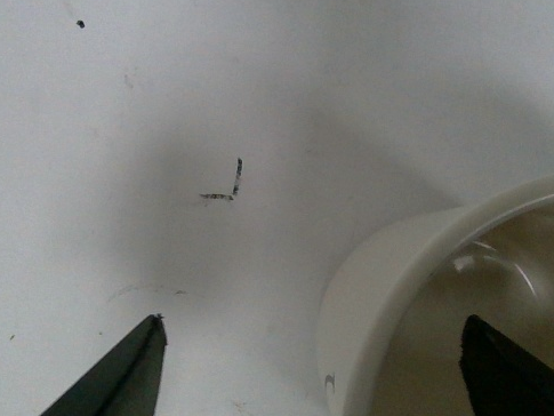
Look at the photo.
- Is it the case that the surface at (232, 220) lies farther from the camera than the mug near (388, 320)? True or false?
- True.
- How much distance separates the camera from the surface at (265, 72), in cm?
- About 16.1cm.
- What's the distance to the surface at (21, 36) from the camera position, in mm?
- About 157mm.
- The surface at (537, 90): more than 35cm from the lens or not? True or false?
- False.
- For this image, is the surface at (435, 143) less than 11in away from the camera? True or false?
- True.
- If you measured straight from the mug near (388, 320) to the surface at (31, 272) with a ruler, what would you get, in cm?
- About 12.3cm.
